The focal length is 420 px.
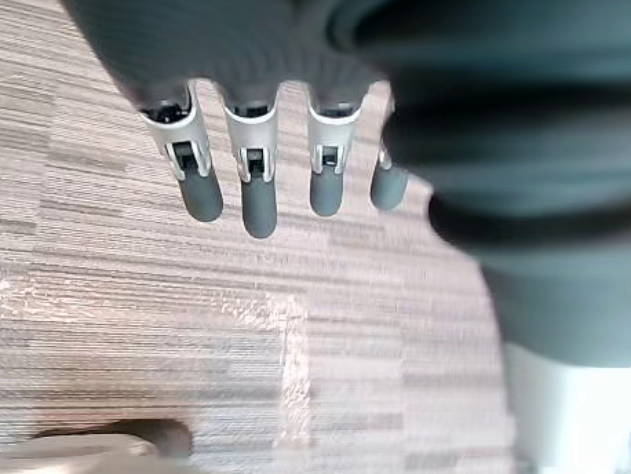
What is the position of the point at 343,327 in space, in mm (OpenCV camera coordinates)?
(44, 138, 631)

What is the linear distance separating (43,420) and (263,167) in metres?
0.482

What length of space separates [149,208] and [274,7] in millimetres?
533

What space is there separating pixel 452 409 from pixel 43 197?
683mm

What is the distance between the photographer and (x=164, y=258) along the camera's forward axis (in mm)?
544

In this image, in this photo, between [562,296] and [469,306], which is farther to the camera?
[469,306]

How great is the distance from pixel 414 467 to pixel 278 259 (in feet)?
1.274

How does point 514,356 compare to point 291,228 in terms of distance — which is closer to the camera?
point 514,356

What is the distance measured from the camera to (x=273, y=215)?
182 mm

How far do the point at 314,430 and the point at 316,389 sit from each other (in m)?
0.058

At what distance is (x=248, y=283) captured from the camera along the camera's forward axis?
22.98 inches

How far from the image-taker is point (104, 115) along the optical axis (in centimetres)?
55.9

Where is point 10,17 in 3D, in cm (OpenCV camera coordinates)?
(-39.2, -28.1, 54.3)

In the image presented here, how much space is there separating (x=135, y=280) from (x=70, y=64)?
0.299 metres

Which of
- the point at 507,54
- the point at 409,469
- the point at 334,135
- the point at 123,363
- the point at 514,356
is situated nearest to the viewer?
the point at 507,54

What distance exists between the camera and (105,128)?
0.555m

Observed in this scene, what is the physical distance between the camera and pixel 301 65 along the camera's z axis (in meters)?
0.082

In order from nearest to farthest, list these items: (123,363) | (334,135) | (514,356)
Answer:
1. (514,356)
2. (334,135)
3. (123,363)

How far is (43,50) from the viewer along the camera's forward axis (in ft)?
1.800

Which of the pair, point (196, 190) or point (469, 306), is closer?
point (196, 190)

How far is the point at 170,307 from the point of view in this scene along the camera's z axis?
0.532 meters

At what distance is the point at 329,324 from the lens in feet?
2.040

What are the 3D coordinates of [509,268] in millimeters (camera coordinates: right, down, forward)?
(29, 5, 65)
